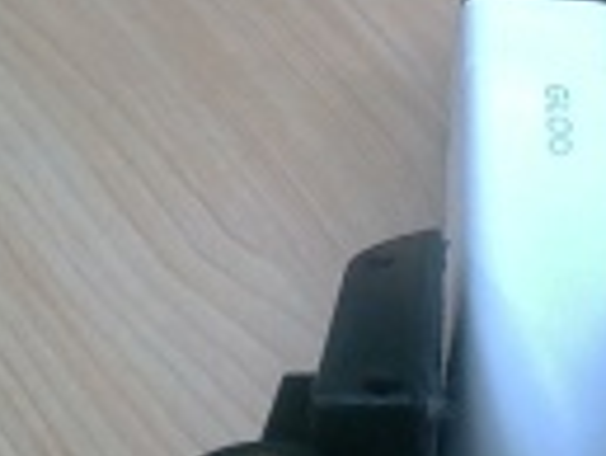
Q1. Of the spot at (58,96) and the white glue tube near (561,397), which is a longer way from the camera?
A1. spot at (58,96)

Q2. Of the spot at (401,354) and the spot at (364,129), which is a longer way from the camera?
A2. spot at (364,129)

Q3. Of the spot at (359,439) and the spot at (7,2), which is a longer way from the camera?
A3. spot at (7,2)

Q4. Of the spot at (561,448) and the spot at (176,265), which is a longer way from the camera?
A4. spot at (176,265)

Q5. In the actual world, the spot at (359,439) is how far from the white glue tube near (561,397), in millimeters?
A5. 27

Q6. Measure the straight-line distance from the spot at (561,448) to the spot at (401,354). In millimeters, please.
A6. 21

